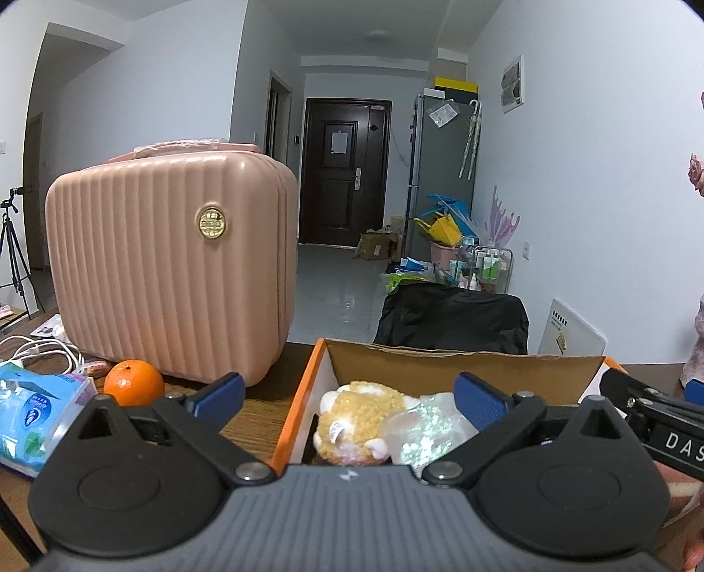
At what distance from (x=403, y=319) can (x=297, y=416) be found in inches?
35.31

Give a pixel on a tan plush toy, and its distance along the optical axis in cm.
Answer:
(357,418), 18.9 cm

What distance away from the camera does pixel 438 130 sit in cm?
244.7

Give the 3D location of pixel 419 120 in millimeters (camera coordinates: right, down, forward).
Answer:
(579, -1455, 2442)

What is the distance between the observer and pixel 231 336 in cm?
28.1

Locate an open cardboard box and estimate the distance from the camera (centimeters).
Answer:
[462, 359], 29.8 centimeters

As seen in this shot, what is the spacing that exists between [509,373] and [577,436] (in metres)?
0.263

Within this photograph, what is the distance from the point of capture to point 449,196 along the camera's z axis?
8.551 feet

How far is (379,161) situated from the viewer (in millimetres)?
4202

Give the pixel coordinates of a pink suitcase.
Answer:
[172, 269]

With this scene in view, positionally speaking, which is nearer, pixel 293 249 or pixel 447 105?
pixel 293 249

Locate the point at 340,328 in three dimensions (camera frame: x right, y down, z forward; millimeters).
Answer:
(-67, 237, 2280)

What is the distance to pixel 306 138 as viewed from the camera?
13.629ft

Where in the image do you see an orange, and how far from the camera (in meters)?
(134, 382), 0.238 meters

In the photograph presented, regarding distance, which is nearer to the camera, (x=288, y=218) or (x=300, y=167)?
(x=288, y=218)

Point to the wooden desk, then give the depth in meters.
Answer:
(255, 409), 0.298 meters

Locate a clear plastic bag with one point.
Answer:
(423, 434)

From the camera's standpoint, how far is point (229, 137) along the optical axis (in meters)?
2.189

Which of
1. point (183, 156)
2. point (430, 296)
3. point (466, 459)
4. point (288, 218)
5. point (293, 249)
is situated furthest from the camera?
point (430, 296)

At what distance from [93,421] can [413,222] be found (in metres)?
2.724

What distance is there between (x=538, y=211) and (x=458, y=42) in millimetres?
2355

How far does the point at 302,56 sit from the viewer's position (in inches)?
137.70

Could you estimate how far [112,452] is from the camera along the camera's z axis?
0.175 ft
